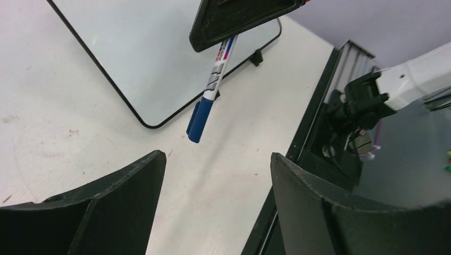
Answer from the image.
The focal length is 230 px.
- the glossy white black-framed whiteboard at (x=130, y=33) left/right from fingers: left 15.2 centimeters
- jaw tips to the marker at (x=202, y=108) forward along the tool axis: 5.8 centimeters
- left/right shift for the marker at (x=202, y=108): left 1.4 centimeters
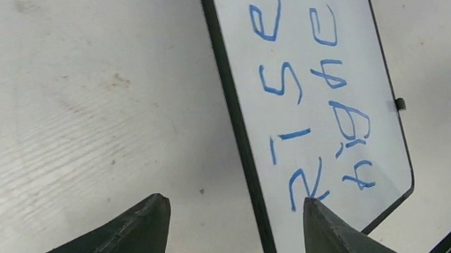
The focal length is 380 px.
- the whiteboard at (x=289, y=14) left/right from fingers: right 3.2 centimeters
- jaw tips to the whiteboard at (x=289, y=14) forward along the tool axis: 16.4 centimeters
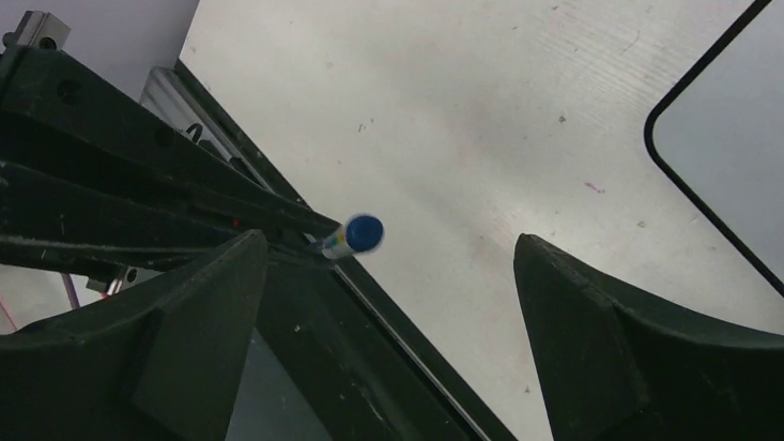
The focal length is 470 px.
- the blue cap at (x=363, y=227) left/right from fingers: left 0.7 centimeters
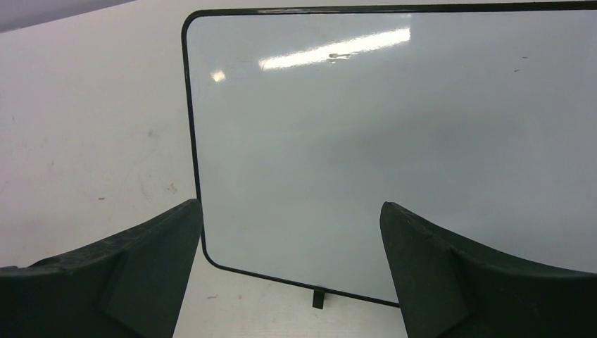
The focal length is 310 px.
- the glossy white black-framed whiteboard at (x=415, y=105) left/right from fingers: right 10.8 centimeters
